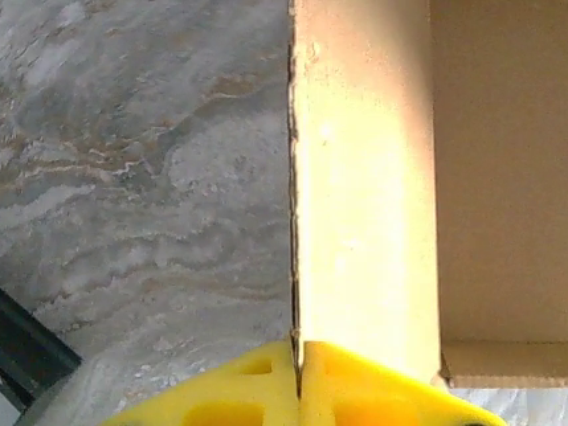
what is distance of the open tray at pixel 567,164 to the camera
Use m.
=> 0.266
what is distance of pixel 232,218 to the camera
Use m.
=> 0.292
what is distance of pixel 19,132 to the camera
Use m.
=> 0.302
what is distance of pixel 142,201 to the camera
Use m.
=> 0.296
what is distance of pixel 485,107 to the camera
Use m.
=> 0.268
what is distance of pixel 208,252 to the camera
Use m.
=> 0.294
Guess how far pixel 195,277 is from the lens. Use m.
=> 0.295
